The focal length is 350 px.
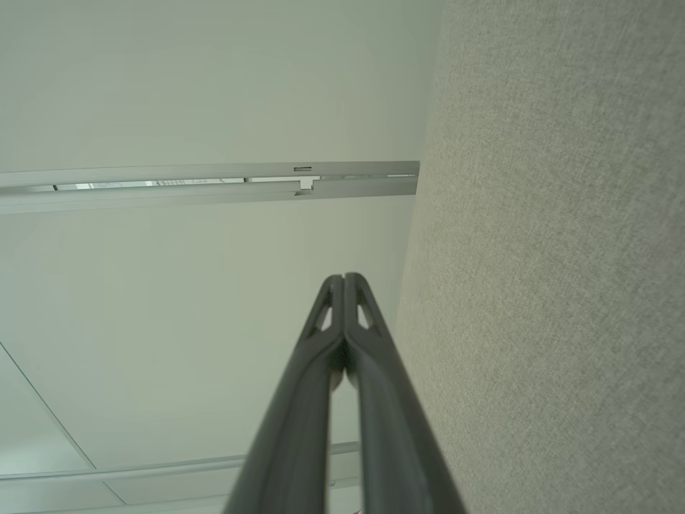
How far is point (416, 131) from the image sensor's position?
2.069 ft

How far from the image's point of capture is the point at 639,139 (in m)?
0.14

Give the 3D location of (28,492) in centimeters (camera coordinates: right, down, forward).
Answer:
(-98.6, 74.2, 101.7)

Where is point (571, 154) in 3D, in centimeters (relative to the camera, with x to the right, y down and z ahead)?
(11.2, -5.0, 17.2)

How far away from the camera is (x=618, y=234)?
0.15 m

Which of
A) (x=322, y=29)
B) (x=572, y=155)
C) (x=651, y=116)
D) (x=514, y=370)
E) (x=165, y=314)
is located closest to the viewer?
(x=651, y=116)

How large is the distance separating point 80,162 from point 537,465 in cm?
71.7

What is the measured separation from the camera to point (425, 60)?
566mm

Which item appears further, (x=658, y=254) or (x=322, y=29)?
(x=322, y=29)

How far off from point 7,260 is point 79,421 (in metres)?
0.51

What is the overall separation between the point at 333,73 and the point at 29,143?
506mm

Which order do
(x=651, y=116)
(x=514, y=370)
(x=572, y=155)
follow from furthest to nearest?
(x=514, y=370)
(x=572, y=155)
(x=651, y=116)

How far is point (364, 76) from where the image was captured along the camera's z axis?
56.3 centimetres

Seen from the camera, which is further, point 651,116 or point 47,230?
point 47,230

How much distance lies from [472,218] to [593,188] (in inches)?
4.06

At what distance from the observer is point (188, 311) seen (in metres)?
0.75

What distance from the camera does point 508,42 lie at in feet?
0.70

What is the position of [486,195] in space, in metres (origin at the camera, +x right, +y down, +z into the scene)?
(0.099, -0.043, 0.245)

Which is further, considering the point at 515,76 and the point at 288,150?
the point at 288,150

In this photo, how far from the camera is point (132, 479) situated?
1.05 metres

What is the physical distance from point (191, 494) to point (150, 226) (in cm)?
101.5

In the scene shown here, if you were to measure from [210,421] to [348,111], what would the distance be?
2.863 ft

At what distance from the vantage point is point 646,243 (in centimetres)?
13.9
